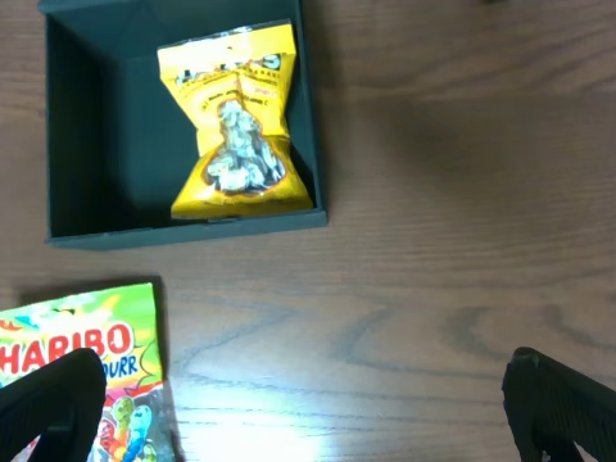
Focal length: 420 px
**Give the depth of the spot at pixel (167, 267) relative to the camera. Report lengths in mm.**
About 360 mm.

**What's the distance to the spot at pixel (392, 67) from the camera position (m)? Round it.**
About 0.37 m.

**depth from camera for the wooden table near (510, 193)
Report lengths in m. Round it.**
About 0.35 m.

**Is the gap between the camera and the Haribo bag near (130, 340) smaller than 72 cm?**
Yes.

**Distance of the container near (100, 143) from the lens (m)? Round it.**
About 0.37 m.

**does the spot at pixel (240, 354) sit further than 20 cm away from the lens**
Yes.

